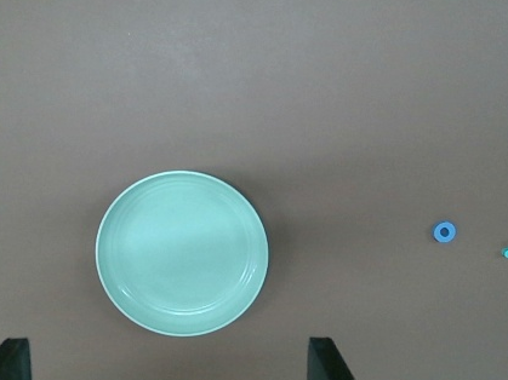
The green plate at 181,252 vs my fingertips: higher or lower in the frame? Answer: higher
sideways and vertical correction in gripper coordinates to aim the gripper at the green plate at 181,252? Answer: 1.3 centimeters to the left; 6.9 centimeters down
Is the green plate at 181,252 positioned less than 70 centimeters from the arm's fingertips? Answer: yep
